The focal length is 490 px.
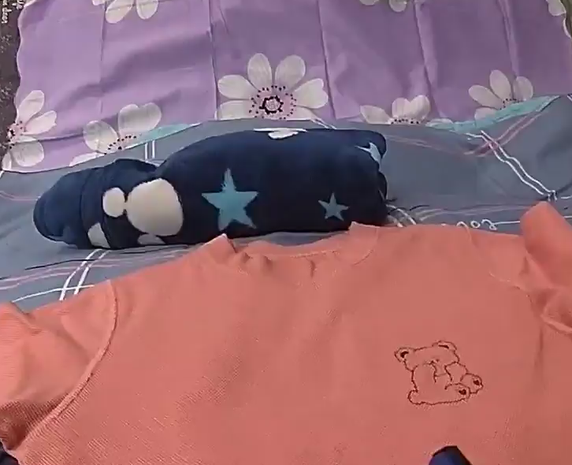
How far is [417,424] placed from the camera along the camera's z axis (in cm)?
24.1

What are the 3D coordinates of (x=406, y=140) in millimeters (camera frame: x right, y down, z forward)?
(205, -159, 798)

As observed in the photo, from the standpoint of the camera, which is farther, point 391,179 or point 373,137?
point 391,179

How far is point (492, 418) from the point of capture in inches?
9.40

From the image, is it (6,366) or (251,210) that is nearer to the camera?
(6,366)

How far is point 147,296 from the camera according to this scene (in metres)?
0.359

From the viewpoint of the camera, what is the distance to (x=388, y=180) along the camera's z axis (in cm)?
67.7

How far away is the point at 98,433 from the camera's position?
0.243 meters

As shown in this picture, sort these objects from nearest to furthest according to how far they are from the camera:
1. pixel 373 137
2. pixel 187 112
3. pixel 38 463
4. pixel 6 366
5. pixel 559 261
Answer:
pixel 38 463, pixel 6 366, pixel 559 261, pixel 373 137, pixel 187 112

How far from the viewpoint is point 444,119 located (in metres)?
1.053

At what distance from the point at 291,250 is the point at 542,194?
18.76 inches

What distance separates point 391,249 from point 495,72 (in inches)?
37.02

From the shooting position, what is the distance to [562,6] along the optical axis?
3.663 feet

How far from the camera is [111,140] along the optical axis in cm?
97.9

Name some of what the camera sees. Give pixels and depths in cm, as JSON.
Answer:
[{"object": "purple pillow", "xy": [297, 39], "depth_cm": 105.9}]

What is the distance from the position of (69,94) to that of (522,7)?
1172 millimetres

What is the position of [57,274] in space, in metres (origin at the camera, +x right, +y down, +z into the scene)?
(-0.217, 0.035, 0.428)

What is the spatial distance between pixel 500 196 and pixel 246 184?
432 mm
